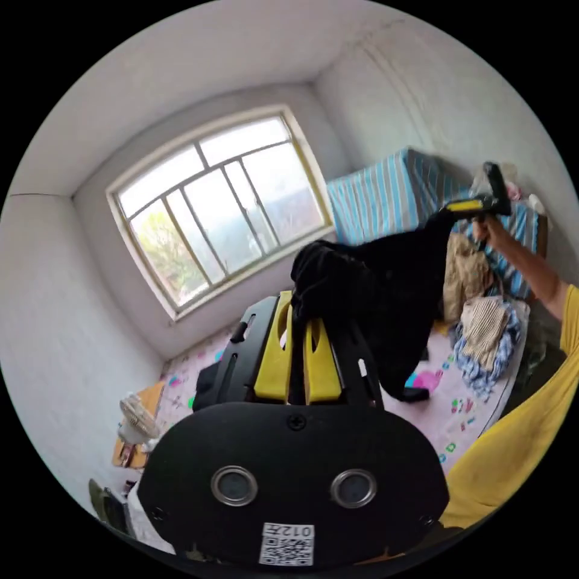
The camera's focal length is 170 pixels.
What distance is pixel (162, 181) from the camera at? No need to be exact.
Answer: 1.5 meters.
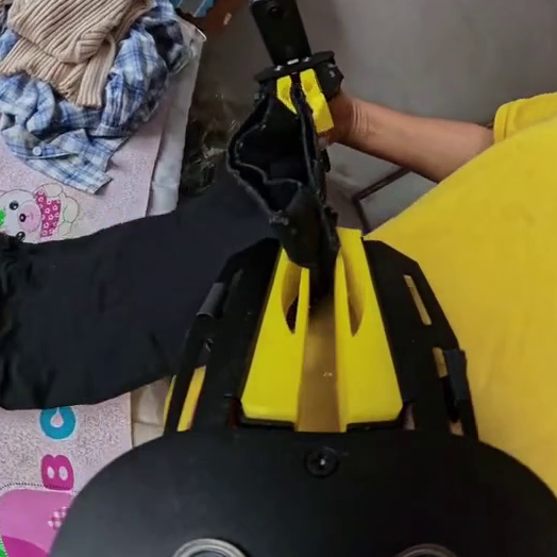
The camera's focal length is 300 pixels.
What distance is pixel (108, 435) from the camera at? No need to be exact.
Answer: 0.3 meters.
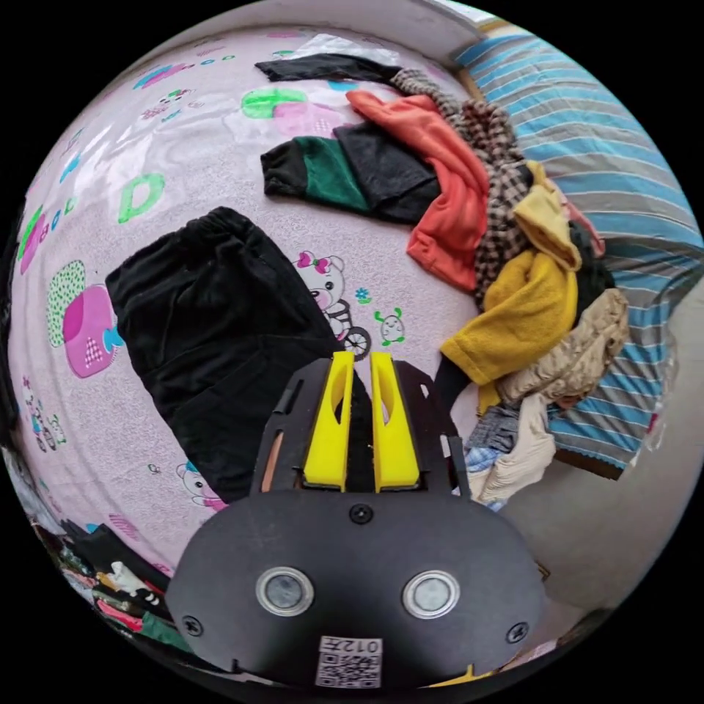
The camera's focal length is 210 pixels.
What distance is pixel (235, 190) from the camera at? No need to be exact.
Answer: 0.2 meters.
